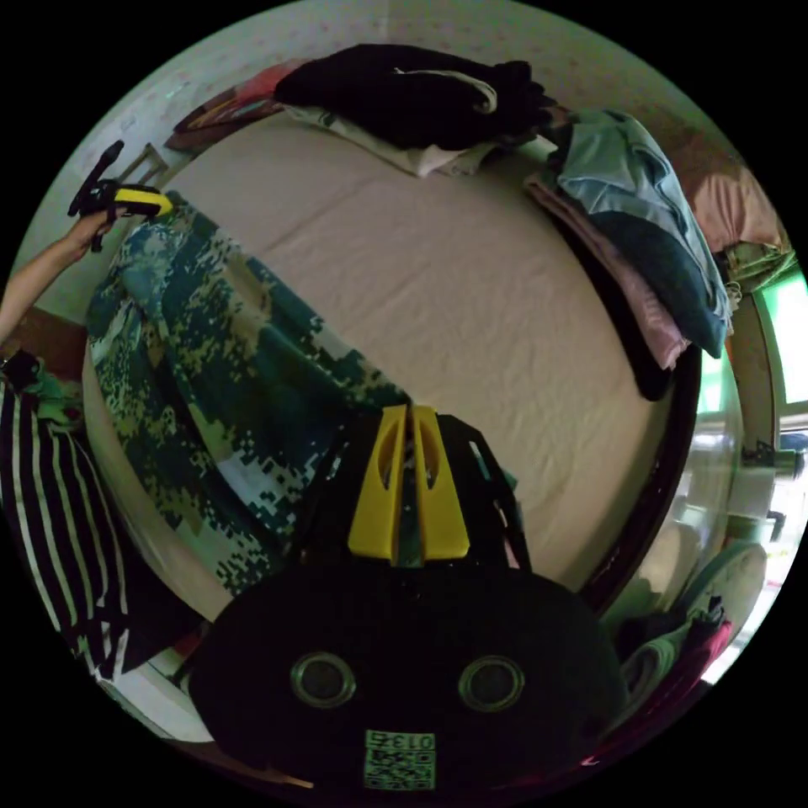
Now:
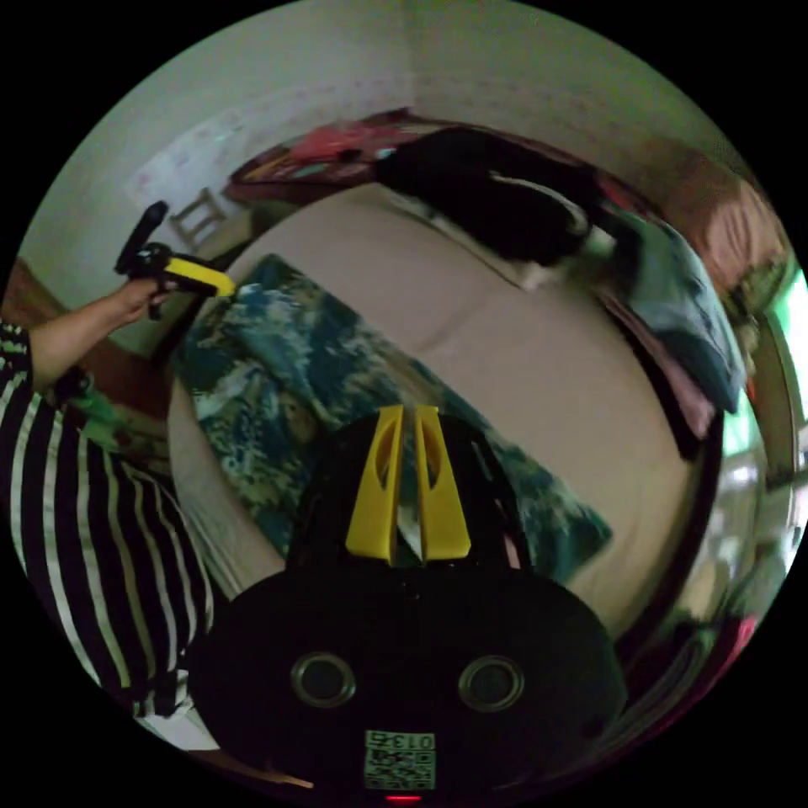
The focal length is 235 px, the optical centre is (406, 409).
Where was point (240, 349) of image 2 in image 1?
[122, 289]
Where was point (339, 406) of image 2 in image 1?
[181, 325]
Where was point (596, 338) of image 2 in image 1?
[518, 233]
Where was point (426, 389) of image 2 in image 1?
[259, 290]
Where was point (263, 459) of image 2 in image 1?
[128, 392]
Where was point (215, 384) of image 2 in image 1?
[107, 328]
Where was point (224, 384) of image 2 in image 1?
[112, 325]
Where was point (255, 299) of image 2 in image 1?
[139, 236]
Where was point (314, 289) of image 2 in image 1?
[189, 213]
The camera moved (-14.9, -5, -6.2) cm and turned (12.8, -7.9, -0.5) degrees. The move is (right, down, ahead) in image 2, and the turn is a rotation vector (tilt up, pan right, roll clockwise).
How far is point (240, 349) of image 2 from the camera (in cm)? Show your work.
In image 1: (122, 289)
Lens distortion: too large to triangulate
Depth by eye: about 34.2 cm
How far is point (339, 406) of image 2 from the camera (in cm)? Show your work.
In image 1: (181, 325)
Lens distortion: too large to triangulate
Depth by eye: about 31.0 cm
